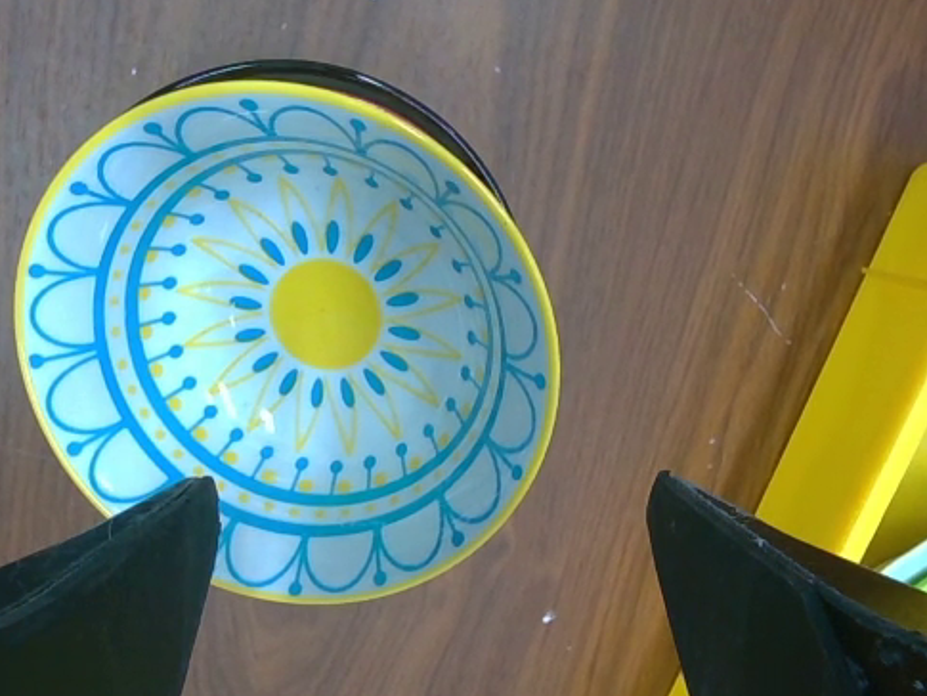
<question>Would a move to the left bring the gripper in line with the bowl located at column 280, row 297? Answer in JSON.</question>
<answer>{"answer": true}</answer>
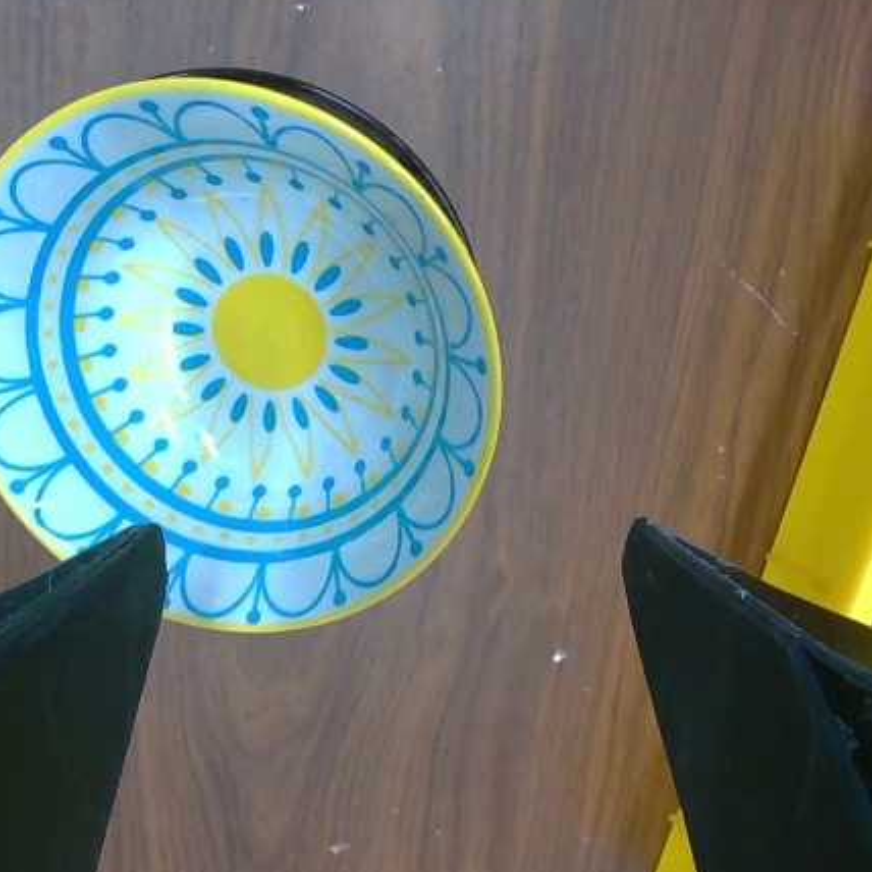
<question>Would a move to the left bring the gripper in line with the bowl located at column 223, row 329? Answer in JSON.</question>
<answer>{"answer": true}</answer>
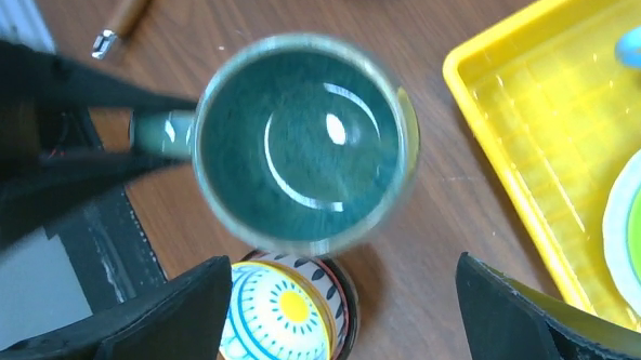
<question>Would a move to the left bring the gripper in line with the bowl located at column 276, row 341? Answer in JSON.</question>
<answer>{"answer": true}</answer>
